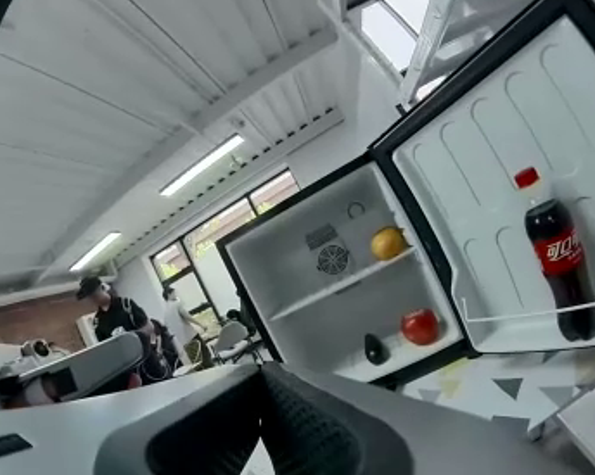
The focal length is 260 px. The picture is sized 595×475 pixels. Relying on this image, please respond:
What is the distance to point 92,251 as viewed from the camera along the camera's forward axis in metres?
2.892

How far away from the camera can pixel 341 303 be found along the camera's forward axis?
0.734 m

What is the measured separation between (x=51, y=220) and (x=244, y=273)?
130.35 inches

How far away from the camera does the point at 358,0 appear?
31.12 inches

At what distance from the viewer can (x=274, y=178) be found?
3.900 metres

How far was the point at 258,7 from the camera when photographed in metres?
1.565

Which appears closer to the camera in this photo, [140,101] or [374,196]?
[374,196]

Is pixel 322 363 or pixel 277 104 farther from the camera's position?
pixel 277 104

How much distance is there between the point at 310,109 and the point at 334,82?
538 mm

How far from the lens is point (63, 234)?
2720 millimetres

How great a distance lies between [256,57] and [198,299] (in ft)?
11.537

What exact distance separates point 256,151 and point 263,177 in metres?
0.408

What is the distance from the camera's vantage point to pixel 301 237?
750 mm

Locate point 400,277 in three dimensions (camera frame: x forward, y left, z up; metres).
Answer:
(0.704, -0.284, -0.109)

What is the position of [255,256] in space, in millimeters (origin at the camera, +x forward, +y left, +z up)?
(683, 112, -51)

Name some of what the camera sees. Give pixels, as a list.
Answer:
- person (108, 308)

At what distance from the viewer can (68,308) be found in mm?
3432

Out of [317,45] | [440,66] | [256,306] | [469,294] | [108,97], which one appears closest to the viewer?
[469,294]
